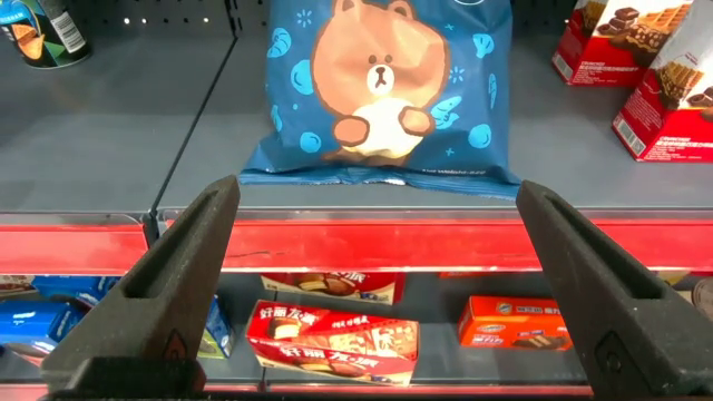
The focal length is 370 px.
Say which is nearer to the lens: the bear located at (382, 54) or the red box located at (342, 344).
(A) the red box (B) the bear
B

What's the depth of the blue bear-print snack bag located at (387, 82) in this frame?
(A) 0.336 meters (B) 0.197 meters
B

